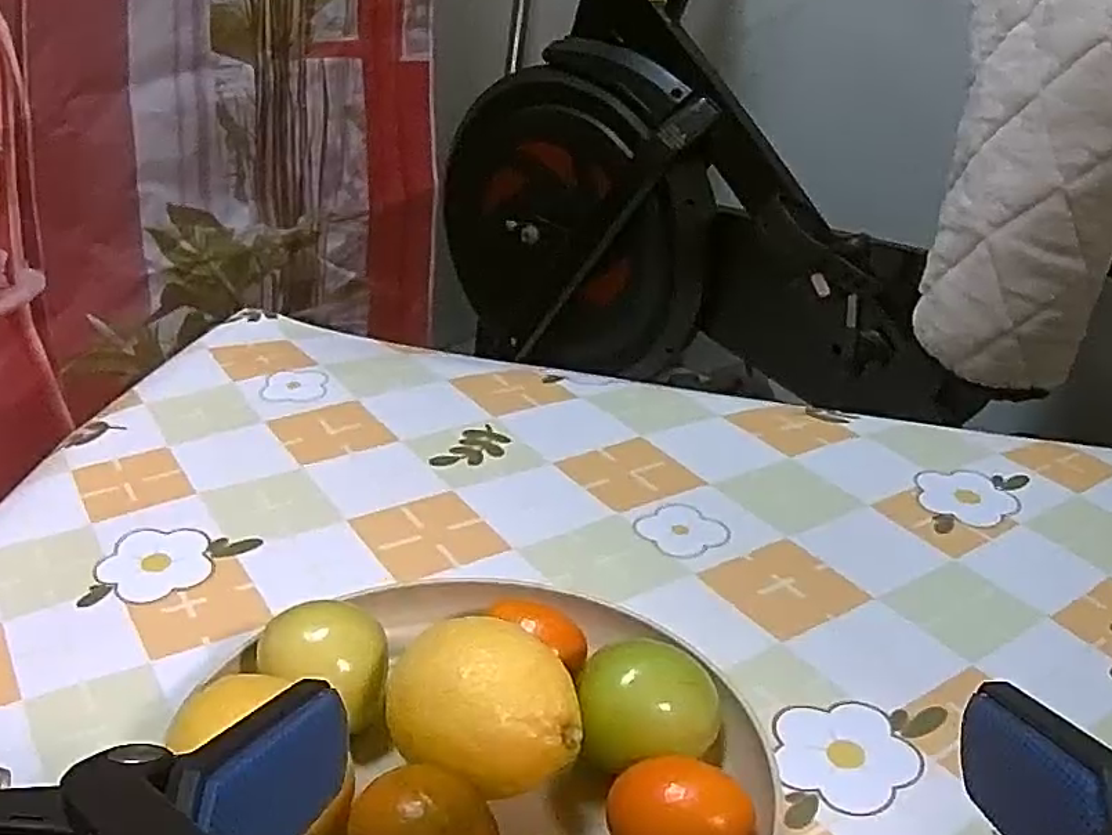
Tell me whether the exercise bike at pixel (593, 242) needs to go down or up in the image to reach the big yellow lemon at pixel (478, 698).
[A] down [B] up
A
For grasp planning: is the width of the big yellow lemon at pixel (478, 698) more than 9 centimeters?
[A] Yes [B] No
B
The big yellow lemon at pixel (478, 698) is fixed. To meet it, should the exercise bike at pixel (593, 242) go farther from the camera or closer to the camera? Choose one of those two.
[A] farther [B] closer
B
